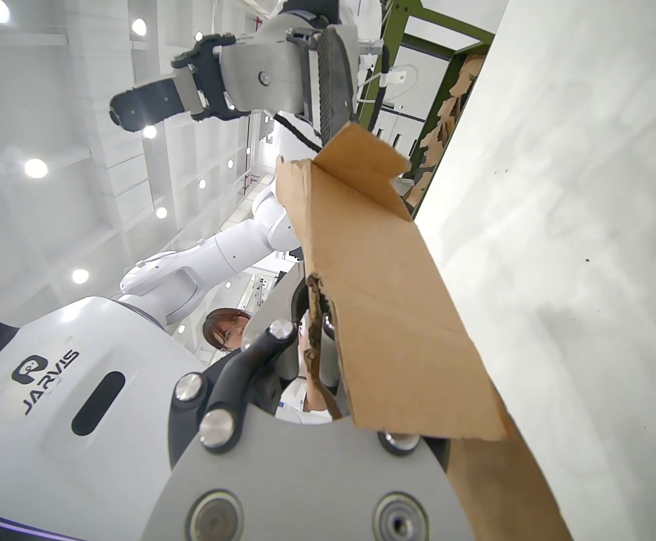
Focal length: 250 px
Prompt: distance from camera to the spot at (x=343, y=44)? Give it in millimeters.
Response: 124

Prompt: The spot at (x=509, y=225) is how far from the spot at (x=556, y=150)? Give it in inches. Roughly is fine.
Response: 4

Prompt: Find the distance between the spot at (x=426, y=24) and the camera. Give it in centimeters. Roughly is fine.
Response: 62

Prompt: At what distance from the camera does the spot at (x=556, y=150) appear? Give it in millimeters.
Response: 250

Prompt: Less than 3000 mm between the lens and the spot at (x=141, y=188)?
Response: no

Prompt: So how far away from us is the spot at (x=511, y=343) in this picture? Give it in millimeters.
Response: 271

